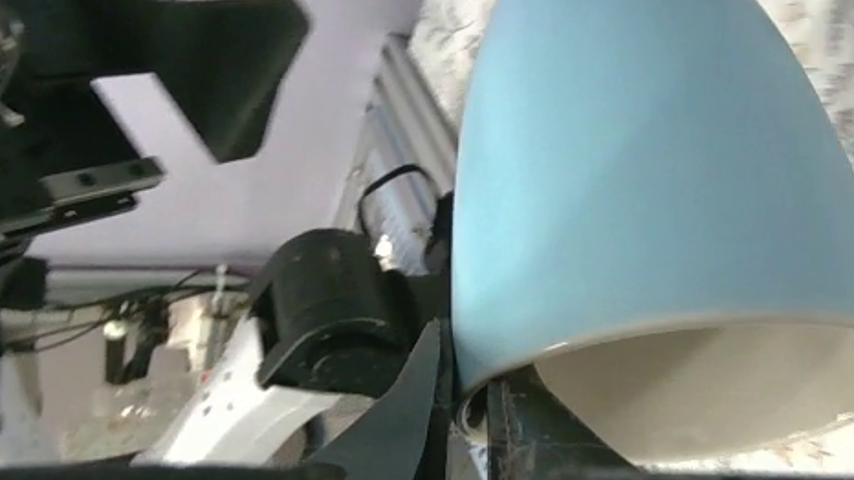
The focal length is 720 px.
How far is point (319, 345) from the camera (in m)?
0.374
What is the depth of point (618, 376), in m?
0.166
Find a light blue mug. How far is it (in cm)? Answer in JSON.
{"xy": [673, 248], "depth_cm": 10.3}
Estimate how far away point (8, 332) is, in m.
0.338
